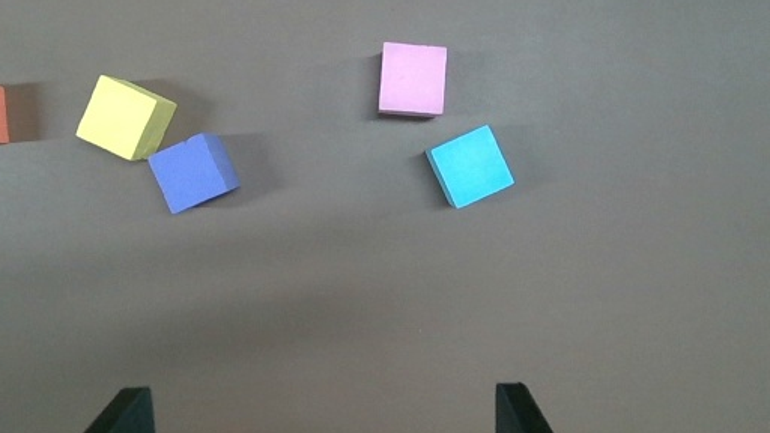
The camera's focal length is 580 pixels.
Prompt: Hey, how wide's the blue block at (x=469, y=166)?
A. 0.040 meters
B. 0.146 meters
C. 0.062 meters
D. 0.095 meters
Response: C.

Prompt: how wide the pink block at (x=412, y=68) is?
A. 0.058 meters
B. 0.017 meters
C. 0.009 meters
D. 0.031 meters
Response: A.

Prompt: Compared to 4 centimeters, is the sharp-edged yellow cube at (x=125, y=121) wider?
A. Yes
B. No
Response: A.

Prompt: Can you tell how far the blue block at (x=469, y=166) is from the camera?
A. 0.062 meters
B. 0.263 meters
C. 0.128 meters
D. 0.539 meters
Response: D.

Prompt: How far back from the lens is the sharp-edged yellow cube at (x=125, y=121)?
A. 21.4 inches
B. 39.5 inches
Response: A.

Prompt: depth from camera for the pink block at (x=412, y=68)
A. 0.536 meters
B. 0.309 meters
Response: A.

